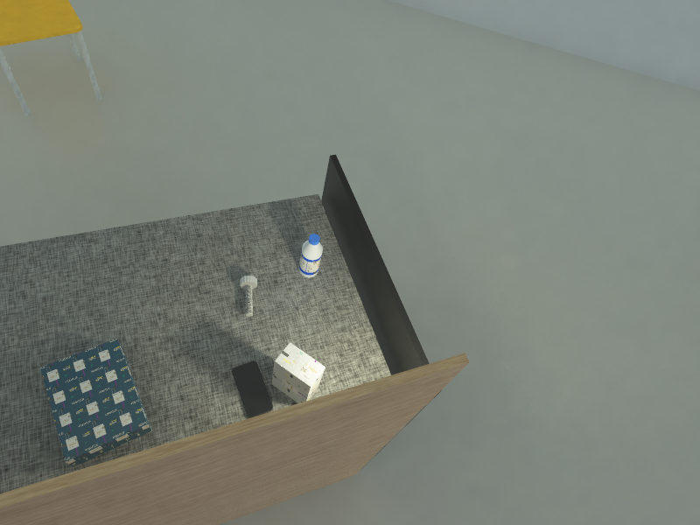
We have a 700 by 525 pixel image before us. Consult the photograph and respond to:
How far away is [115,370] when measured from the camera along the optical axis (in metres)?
1.18

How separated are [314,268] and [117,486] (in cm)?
76.1

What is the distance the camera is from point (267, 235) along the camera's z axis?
153.5 cm

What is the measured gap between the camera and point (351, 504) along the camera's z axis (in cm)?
195.4

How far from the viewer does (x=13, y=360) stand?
1.21 meters

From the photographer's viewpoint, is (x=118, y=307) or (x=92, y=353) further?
(x=118, y=307)

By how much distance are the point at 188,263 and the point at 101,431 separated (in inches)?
20.05

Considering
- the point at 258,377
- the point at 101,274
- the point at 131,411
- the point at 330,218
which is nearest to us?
the point at 131,411

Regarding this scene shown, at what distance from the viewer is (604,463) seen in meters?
2.22

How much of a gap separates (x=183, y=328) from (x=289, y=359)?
13.92 inches

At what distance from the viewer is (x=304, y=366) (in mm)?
1155

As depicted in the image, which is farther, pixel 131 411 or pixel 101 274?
pixel 101 274

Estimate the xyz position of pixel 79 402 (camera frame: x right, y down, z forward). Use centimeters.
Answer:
(-62.2, 32.0, 112.9)

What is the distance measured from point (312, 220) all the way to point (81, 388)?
0.80 meters

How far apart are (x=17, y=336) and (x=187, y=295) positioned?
42.0 centimetres

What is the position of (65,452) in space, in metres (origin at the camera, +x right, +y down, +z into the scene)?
(-0.619, 0.414, 1.069)

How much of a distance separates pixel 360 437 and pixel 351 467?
0.56 metres

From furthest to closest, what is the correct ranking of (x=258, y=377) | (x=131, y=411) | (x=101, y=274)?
1. (x=101, y=274)
2. (x=258, y=377)
3. (x=131, y=411)

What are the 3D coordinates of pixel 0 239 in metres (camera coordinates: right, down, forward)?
(-1.642, -0.109, 2.309)

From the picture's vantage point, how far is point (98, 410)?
1.13 meters

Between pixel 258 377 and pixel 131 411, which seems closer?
pixel 131 411

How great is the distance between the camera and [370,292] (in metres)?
1.44

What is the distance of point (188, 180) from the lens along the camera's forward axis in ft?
8.80
